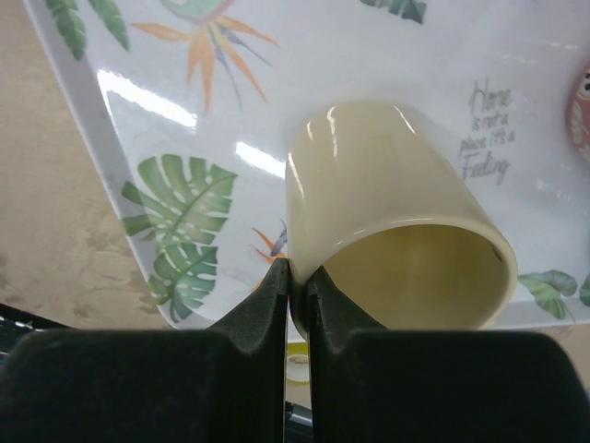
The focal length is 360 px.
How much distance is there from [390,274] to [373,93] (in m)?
0.100

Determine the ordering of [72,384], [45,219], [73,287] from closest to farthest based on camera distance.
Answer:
[72,384], [45,219], [73,287]

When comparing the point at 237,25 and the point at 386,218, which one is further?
the point at 237,25

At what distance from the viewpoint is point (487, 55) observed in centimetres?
18.9

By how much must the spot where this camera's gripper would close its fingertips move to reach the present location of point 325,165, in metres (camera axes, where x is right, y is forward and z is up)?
(0.011, 0.001, 0.041)

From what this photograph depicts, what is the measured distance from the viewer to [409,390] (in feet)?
0.103

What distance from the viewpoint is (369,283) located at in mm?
175

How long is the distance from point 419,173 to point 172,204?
17.2 centimetres

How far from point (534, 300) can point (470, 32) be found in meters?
0.202

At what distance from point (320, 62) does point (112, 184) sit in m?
0.147

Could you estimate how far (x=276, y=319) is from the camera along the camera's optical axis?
86 mm

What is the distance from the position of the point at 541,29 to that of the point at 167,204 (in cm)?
23.8

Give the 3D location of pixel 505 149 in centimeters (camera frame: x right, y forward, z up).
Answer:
(12.1, 21.3, 4.6)

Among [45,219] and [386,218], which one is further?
[45,219]

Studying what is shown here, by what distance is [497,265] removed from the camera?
5.59 inches

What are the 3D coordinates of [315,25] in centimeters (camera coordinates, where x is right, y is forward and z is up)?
(0.8, 18.6, 10.4)

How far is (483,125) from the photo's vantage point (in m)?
0.207

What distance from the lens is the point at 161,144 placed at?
22.4cm

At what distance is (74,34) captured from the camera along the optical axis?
193 mm

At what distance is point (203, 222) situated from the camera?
25.1cm

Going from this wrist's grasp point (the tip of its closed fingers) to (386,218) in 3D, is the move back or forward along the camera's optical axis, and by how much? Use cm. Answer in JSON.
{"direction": "back", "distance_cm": 3.2}

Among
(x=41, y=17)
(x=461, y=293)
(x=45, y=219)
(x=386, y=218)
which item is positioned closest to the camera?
(x=386, y=218)

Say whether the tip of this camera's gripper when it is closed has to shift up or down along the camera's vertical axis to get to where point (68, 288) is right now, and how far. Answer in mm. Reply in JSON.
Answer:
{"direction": "down", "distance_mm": 35}

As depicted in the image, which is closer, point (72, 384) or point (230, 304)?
point (72, 384)

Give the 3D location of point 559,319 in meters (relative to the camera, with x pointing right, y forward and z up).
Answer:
(0.193, 0.268, -0.070)

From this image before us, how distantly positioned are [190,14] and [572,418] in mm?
217

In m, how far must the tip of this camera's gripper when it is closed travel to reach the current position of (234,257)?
0.125
